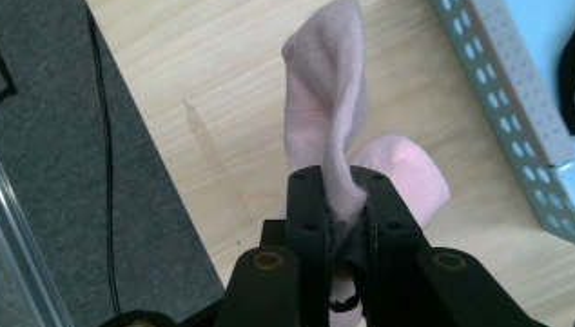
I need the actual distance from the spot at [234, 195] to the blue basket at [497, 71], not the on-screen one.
6.5 in
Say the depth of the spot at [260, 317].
2.3 in
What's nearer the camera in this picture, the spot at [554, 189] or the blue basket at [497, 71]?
the blue basket at [497, 71]
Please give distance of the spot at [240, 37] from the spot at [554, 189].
7.8 in
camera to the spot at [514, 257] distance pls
9.3 in
